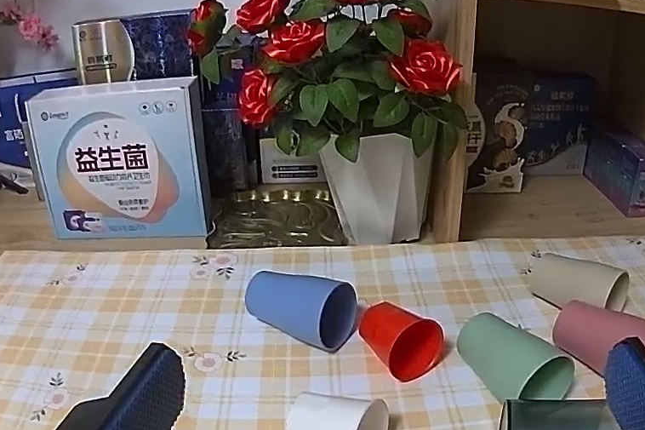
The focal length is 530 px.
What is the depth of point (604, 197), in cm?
93.2
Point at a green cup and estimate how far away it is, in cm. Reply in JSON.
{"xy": [515, 364], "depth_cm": 42.4}
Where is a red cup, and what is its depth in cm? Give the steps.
Position in the image: (406, 341)
Endpoints: (377, 303), (431, 369)
Span in the image = √((431 − 377)² + (369 − 303)²) = 85 px
Real span ≈ 8.5 cm
Distance = focal length × real span ÷ span in the image = 530 × 8.5 ÷ 85 = 53.0 cm
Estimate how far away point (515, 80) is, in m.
0.85
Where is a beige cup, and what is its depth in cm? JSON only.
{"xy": [557, 279], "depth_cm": 56.8}
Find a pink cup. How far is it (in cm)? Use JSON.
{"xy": [586, 333], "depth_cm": 47.9}
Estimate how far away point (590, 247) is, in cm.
72.2
